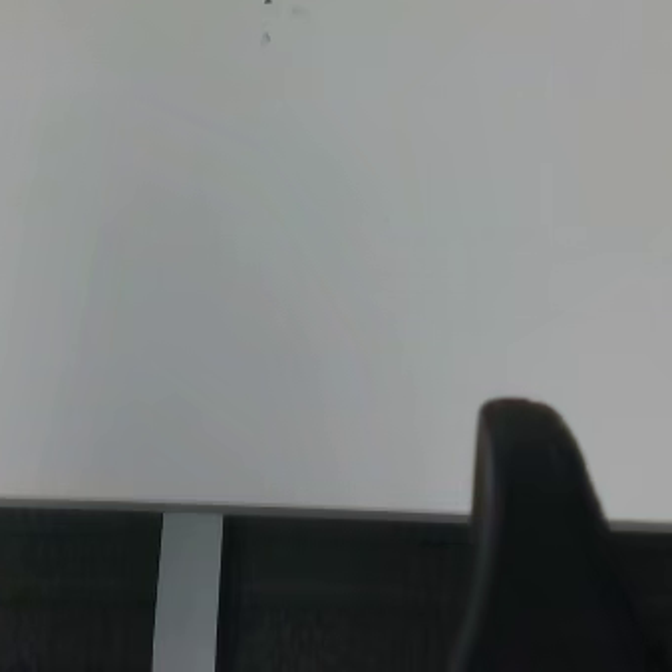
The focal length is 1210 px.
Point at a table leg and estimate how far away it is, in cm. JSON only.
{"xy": [187, 593], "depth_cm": 129.1}
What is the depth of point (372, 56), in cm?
55.4
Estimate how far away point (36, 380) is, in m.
0.494
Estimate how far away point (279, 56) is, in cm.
55.6
